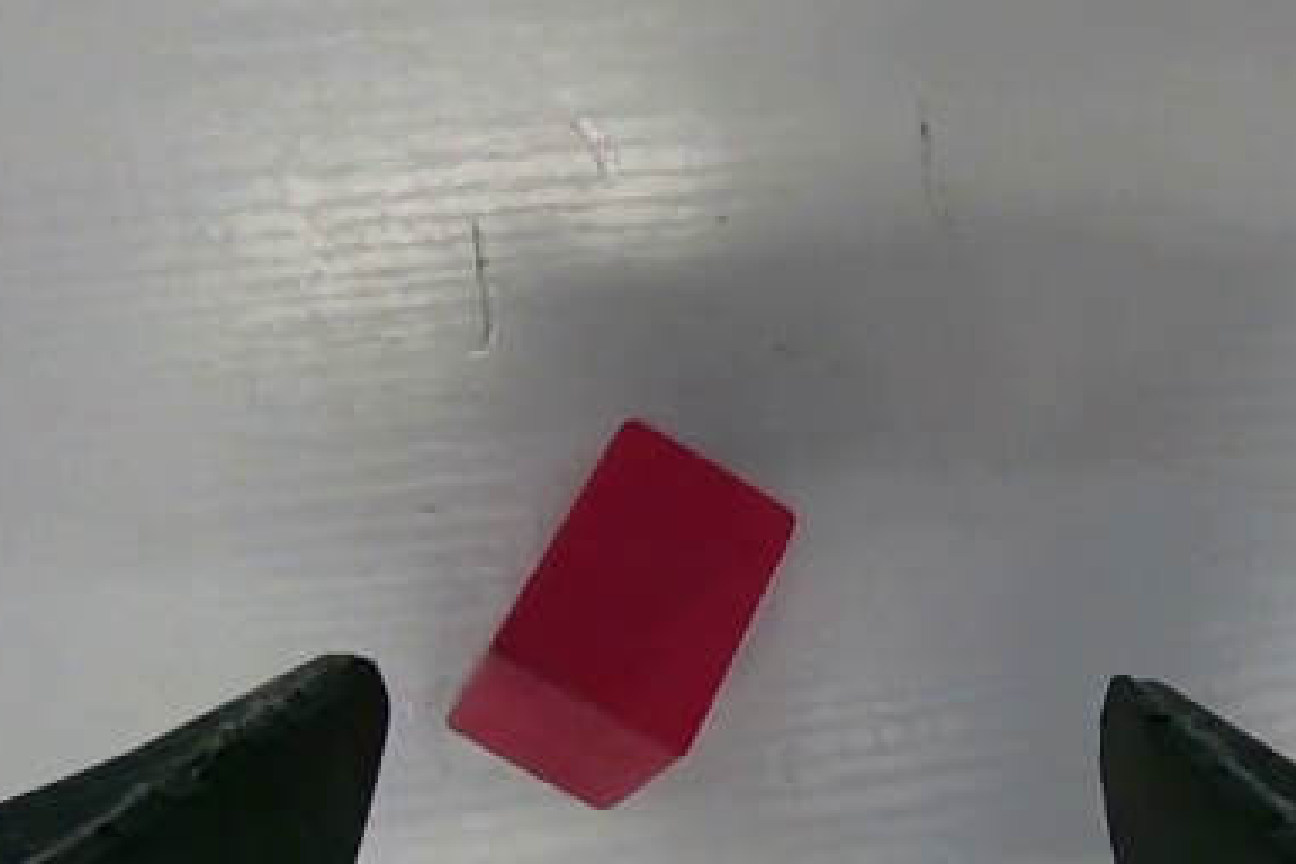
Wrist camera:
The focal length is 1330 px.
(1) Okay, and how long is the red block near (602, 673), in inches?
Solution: My estimate is 2.2 inches.
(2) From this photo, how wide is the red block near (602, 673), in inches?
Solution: I'd say 1.2 inches.
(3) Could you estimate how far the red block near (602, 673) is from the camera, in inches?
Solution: It's roughly 7.0 inches from the lens.
